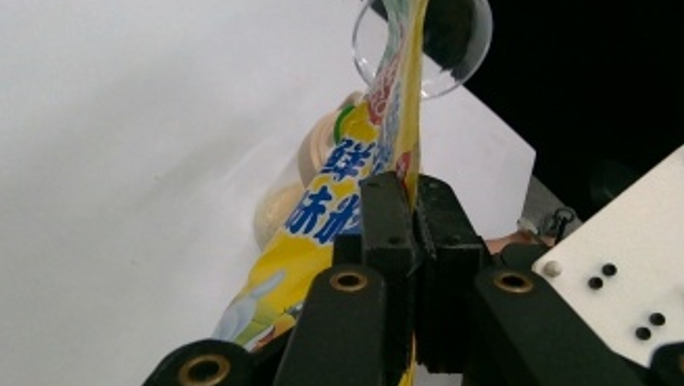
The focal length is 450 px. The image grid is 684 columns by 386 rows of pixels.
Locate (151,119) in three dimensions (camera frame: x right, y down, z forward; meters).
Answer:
(-0.131, -0.050, 0.317)

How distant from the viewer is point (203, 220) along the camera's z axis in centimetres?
29.9

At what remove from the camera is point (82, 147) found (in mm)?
284

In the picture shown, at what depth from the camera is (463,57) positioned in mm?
273

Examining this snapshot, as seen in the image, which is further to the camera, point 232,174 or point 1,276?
point 232,174

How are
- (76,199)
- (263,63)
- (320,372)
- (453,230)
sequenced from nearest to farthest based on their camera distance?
(320,372) → (453,230) → (76,199) → (263,63)

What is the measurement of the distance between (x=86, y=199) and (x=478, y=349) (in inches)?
10.24

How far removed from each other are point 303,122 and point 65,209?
0.191 metres

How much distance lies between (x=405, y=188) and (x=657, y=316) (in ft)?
0.349

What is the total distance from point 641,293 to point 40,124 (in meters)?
0.321

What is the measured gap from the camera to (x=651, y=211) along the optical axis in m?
0.156

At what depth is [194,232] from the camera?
11.49 inches

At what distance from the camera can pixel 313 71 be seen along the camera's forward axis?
426 millimetres

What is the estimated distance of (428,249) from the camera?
85mm

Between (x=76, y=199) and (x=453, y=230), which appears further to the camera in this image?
(x=76, y=199)

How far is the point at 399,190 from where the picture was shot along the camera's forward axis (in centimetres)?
11.0

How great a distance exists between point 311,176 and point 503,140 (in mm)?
351

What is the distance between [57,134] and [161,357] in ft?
0.492

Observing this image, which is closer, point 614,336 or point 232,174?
point 614,336

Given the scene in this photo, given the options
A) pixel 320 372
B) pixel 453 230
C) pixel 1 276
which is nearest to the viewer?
pixel 320 372

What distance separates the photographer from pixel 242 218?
0.314m

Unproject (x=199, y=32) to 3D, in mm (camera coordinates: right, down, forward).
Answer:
(-118, -133, 382)

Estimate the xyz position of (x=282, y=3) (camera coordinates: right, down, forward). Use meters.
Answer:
(-0.058, -0.188, 0.454)
